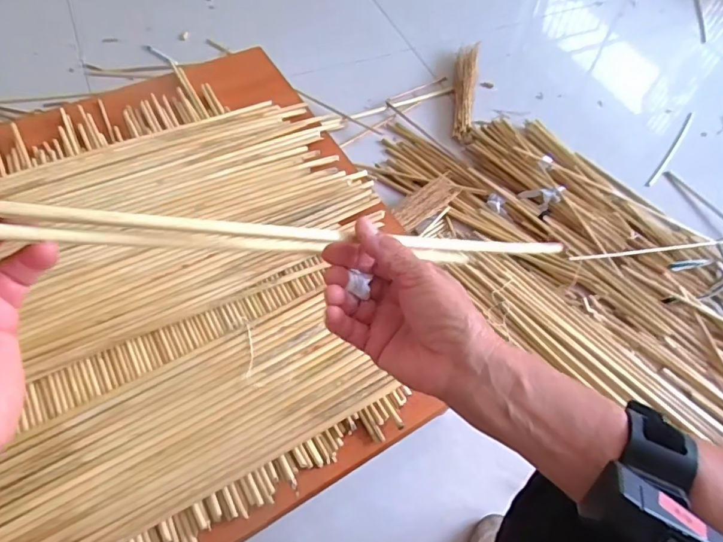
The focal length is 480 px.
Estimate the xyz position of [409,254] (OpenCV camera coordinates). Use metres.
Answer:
(0.031, -0.011, 0.315)

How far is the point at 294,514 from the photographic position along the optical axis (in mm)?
687

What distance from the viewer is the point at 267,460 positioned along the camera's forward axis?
0.477 meters

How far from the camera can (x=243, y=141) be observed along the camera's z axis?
2.292ft

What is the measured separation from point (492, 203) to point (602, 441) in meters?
0.725

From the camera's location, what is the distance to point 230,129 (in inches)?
27.74

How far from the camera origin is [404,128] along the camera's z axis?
104.5 cm

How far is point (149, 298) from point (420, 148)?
2.155ft

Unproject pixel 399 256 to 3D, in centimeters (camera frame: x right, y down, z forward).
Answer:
(2.5, -1.0, 31.3)

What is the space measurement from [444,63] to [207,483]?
41.97 inches

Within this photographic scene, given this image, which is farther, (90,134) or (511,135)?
(511,135)

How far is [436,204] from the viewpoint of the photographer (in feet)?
2.987

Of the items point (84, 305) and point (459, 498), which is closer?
point (84, 305)

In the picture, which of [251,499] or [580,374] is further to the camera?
[580,374]

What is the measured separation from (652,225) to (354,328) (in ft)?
2.753

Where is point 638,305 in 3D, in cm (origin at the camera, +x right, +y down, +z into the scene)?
(49.6, 6.2, 85.3)

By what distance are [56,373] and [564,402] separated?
51.2cm

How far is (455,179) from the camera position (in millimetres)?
973

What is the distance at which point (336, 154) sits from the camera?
0.710 m

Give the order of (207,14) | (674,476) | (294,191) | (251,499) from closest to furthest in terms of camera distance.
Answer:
(674,476) → (251,499) → (294,191) → (207,14)

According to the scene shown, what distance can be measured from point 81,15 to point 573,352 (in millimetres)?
1363

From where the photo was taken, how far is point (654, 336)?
32.84 inches

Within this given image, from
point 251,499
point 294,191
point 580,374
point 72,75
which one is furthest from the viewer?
point 72,75
